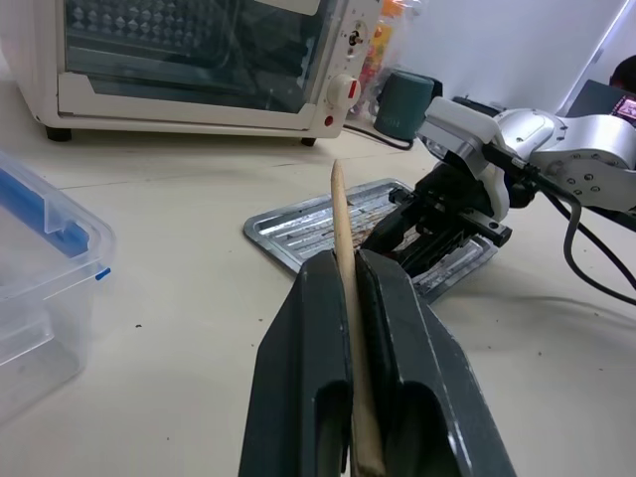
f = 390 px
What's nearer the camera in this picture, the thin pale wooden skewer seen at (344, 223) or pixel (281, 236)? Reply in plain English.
Looks like the thin pale wooden skewer seen at (344, 223).

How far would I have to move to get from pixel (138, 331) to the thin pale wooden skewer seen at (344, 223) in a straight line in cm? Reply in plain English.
Approximately 13.3 centimetres.

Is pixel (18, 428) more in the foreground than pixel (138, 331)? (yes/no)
yes

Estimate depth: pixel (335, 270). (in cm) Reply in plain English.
Maybe 8.1 centimetres.

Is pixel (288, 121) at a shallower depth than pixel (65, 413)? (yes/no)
no

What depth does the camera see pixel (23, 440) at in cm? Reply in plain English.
14.0 centimetres from the camera.

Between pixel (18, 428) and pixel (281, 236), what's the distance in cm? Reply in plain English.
Around 19.5 centimetres, point to point.

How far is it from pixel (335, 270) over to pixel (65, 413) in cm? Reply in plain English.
About 13.7 centimetres apart.

